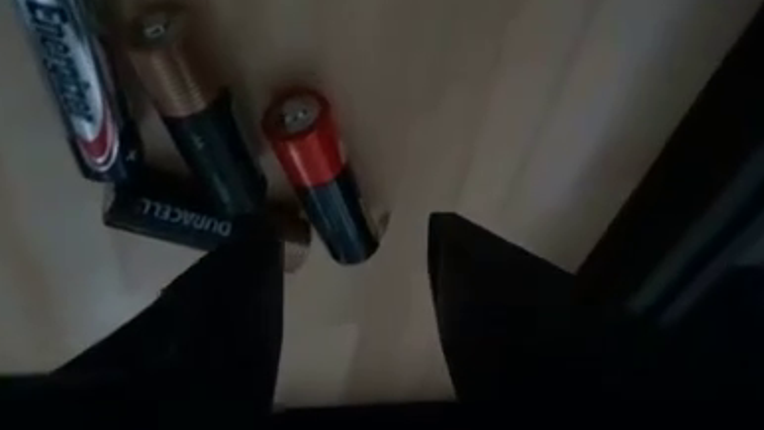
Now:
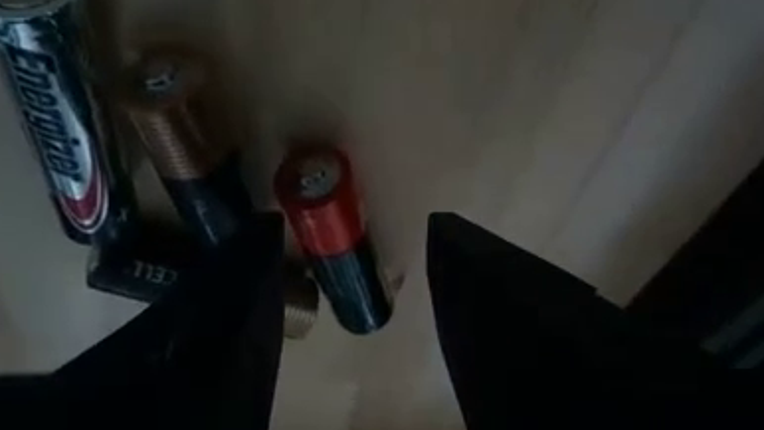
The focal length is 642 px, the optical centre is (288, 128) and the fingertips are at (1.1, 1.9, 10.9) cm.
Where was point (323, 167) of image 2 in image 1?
[304, 106]
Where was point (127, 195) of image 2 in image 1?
[134, 136]
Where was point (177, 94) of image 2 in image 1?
[170, 40]
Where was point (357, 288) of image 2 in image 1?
[342, 218]
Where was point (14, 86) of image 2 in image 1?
[33, 36]
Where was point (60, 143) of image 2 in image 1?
[74, 87]
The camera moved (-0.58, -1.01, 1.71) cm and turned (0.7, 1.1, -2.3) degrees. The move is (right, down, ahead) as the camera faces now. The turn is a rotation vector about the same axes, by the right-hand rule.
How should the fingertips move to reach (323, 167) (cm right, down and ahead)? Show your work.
In image 1: (304, 106)
Lens distortion: small
Without the rotation = (304, 106) rotated by (-0.7, -1.1, 2.3) degrees = (292, 114)
Parallax in y = 114 - 167 = -53 px
Pixels from centre = 114 - 128 = -14 px
Depth = (focal length × move down - pixels from centre × move ahead) / parallax = (642 × (-1.01) - (-14) × 1.71) / (-53) = (-648.42 - (-23.94)) / (-53) = -624.48 / (-53) = 11.8 cm
Right of the camera = (x - centre x) × depth / focal length = (323 - 288) × 11.8 / 642 = 0.6 cm
Down from the camera = (y - centre y) × depth / focal length = (167 - 128) × 11.8 / 642 = 0.7 cm
Offset = (right, down, depth) - fingertips = (0.6, 0.7, 11.8) - (1.1, 1.9, 10.9) = (-0.5, -1.2, 0.9) cm
Between the fingers? maybe
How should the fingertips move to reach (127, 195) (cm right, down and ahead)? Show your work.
In image 1: (134, 136)
Lens distortion: small
Without the rotation = (134, 136) rotated by (-0.7, -1.1, 2.3) degrees = (121, 137)
Parallax in y = 137 - 195 = -58 px
Pixels from centre = 137 - 128 = 9 px
Depth = (focal length × move down - pixels from centre × move ahead) / parallax = (642 × (-1.01) - 9 × 1.71) / (-58) = (-648.42 - 15.39) / (-58) = -663.81 / (-58) = 11.4 cm
Right of the camera = (x - centre x) × depth / focal length = (127 - 288) × 11.4 / 642 = -2.9 cm
Down from the camera = (y - centre y) × depth / focal length = (195 - 128) × 11.4 / 642 = 1.2 cm
Offset = (right, down, depth) - fingertips = (-2.9, 1.2, 11.4) - (1.1, 1.9, 10.9) = (-4.0, -0.7, 0.5) cm
Between the fingers? maybe
